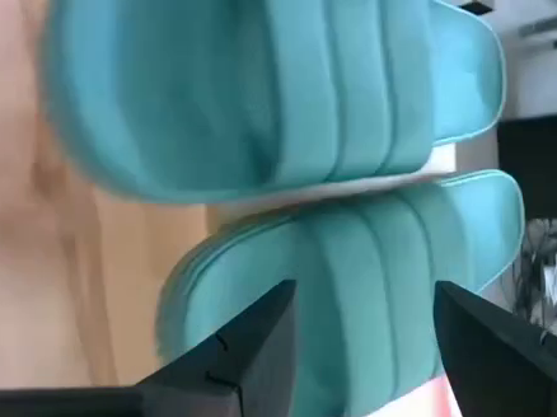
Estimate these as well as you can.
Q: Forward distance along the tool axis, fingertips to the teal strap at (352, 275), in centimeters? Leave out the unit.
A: 5.0
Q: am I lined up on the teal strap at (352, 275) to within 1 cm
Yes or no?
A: no
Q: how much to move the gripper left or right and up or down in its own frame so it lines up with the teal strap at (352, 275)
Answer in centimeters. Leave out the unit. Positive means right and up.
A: -0.5, -2.0
